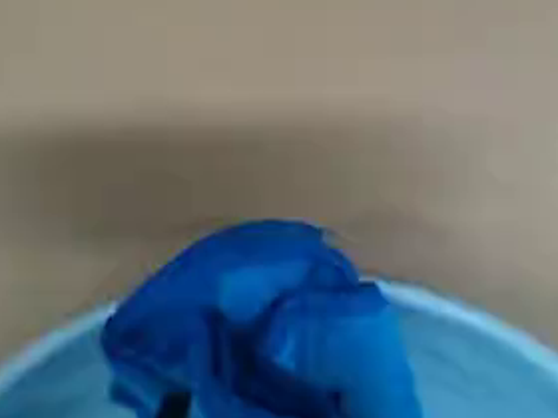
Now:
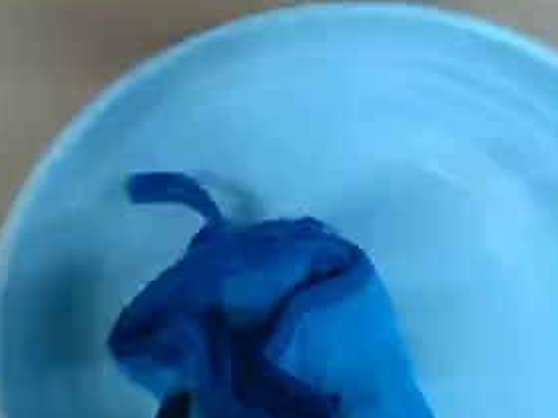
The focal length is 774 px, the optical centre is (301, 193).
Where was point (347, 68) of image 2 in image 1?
hidden
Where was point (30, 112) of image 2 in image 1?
out of view
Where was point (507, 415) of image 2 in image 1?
out of view
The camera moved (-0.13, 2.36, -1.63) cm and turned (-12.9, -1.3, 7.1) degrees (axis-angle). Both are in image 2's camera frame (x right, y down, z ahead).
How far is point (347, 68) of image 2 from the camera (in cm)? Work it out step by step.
Match in image 1: hidden, so can't triangulate
Estimated depth ~ 19.5 cm
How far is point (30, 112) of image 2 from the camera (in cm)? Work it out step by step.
Match in image 1: out of view, so can't triangulate
Estimated depth ~ 21.4 cm
